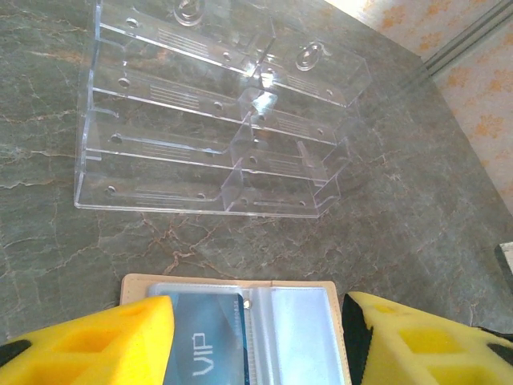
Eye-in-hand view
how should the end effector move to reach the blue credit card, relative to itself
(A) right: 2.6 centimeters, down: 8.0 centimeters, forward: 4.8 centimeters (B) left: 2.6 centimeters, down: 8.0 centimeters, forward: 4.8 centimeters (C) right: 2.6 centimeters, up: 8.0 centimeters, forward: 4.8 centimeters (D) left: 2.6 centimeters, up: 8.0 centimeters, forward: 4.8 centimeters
(B) left: 2.6 centimeters, down: 8.0 centimeters, forward: 4.8 centimeters
